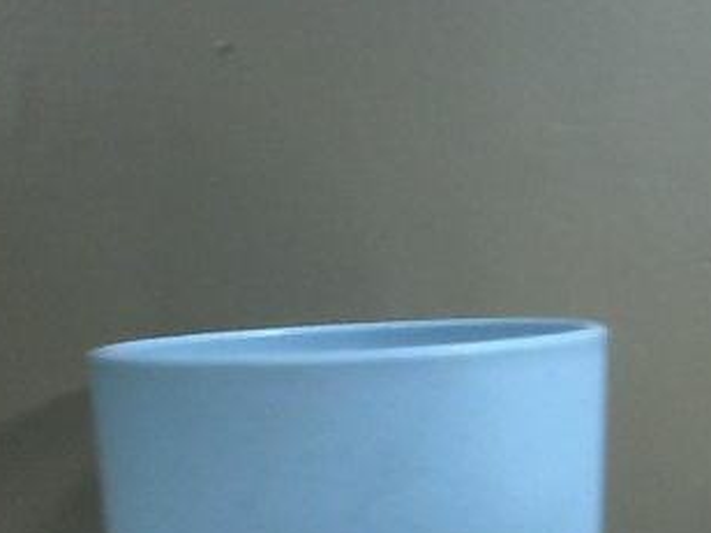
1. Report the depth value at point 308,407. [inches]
Roughly 5.4 inches
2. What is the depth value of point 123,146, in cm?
Roughly 20.1 centimeters
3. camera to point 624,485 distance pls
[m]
Roughly 0.217 meters
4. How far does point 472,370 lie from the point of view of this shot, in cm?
Roughly 14.2 centimeters
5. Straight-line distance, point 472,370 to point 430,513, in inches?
Roughly 0.8 inches
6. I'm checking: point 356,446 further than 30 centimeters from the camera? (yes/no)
No
